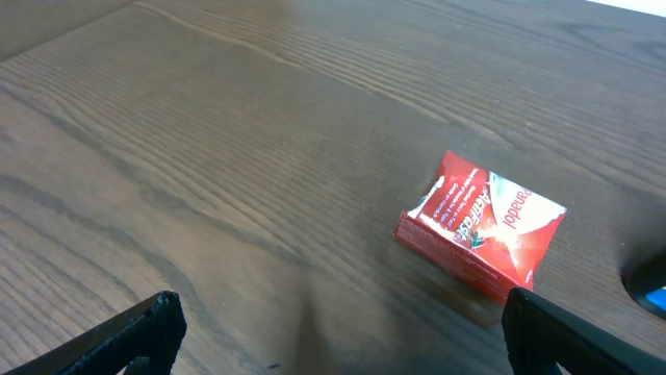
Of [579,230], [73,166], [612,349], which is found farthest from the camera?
[73,166]

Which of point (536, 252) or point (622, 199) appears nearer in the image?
point (536, 252)

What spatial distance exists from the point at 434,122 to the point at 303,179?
5.28 inches

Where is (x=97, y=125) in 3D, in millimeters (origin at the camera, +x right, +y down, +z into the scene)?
(-217, -57, 305)

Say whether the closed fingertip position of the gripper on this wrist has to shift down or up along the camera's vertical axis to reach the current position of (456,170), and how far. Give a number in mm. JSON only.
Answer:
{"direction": "up", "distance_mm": 45}

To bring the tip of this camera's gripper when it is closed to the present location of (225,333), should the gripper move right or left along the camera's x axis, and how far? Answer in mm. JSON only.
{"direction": "left", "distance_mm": 64}

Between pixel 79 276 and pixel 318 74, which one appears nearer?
pixel 79 276

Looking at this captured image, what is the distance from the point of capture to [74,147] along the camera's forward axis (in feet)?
0.945

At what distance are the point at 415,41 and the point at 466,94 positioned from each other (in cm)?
10.5

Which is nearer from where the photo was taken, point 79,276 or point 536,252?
point 536,252

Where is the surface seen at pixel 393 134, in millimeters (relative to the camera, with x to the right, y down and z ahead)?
(52, -47, 298)

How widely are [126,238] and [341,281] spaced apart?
0.154 metres

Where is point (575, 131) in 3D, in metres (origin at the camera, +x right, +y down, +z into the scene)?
(0.217, -0.050, 0.302)

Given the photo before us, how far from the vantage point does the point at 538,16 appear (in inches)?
17.07

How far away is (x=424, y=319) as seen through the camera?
0.665 ft

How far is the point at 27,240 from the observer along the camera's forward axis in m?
0.234

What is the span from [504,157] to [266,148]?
0.200m

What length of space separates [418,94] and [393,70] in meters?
0.045

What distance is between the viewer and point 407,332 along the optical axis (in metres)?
0.198

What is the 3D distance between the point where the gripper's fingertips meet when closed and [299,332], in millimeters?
116

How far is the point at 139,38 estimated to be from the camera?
15.64 inches

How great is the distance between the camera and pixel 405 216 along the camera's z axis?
21.2 cm

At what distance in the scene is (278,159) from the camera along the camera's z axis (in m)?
0.280

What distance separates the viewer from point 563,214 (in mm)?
207

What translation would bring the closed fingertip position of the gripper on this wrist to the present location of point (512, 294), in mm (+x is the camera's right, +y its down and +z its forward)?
(49, -5, -4)

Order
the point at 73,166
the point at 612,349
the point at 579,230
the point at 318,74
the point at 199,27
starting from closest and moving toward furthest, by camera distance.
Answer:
1. the point at 612,349
2. the point at 579,230
3. the point at 73,166
4. the point at 318,74
5. the point at 199,27

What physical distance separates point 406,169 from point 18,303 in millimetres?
277
